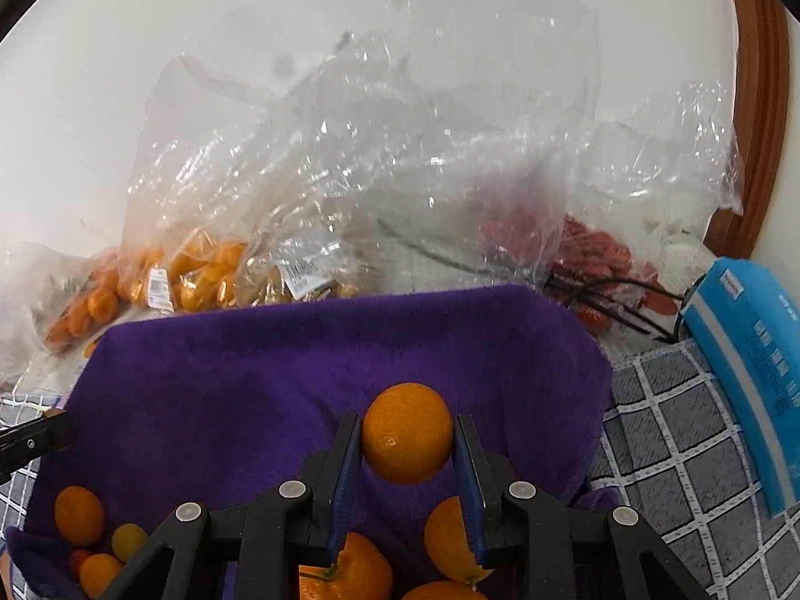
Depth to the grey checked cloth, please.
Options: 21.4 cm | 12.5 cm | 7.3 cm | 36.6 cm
12.5 cm
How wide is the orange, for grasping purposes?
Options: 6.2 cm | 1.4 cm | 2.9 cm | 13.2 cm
2.9 cm
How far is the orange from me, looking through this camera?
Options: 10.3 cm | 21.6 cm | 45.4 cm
10.3 cm
